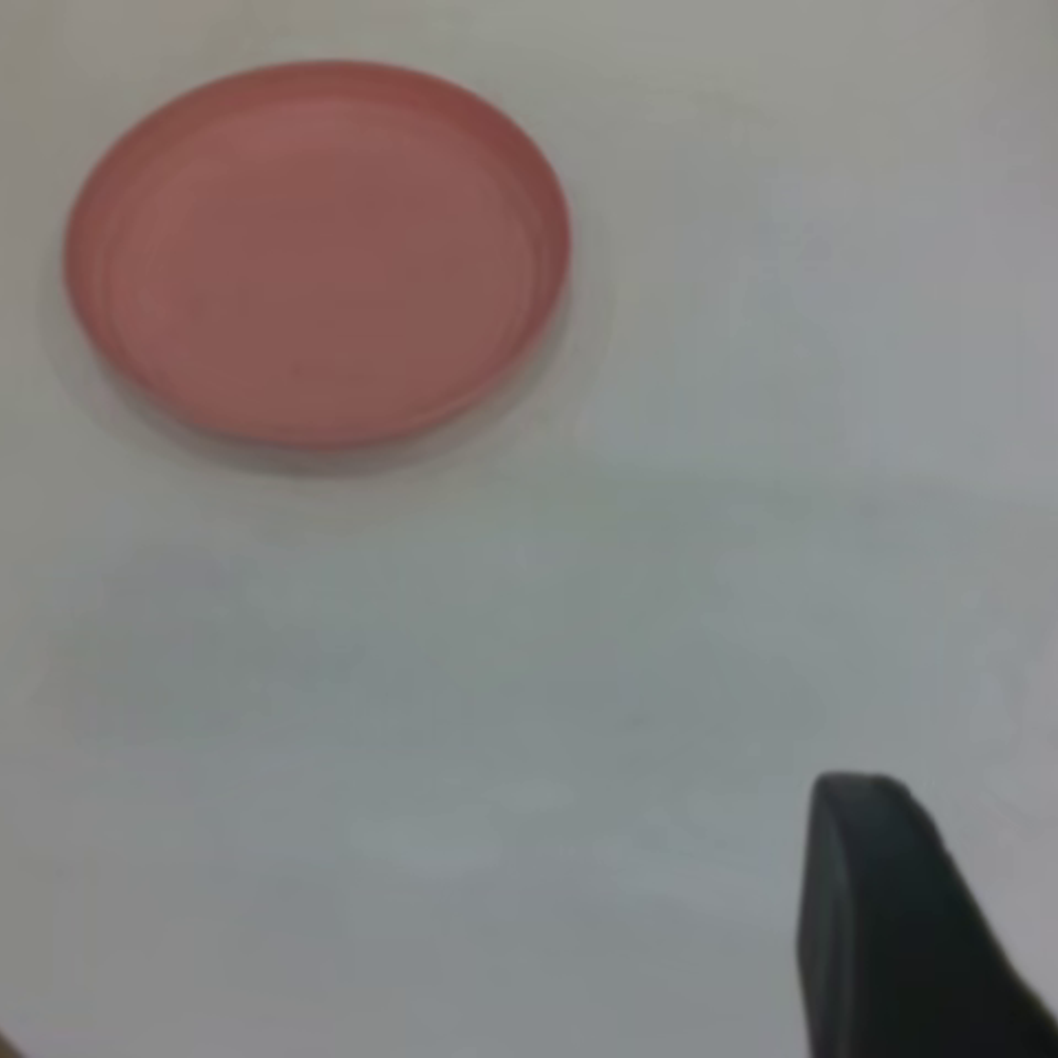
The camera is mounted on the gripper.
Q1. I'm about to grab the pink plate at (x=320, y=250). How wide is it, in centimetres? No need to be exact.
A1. It's about 20 centimetres across.

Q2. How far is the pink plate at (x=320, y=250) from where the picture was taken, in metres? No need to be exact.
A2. It's 0.56 metres away.

